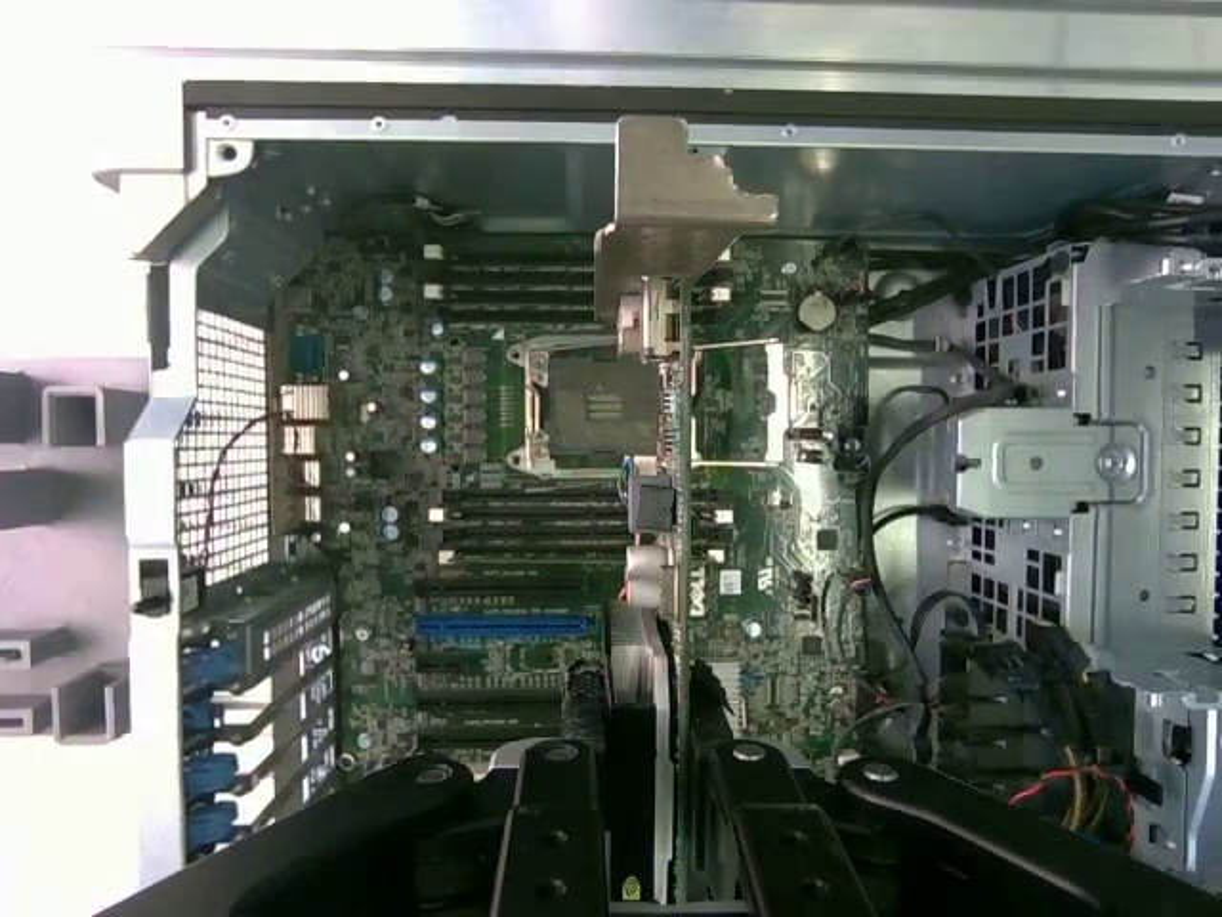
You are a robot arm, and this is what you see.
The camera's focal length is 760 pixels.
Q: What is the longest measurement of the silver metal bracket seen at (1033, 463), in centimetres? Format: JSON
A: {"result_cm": 8.5}
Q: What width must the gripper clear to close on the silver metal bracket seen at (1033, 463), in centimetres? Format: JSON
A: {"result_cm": 4.7}
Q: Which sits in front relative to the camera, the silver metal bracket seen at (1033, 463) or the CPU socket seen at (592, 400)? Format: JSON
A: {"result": "silver metal bracket"}
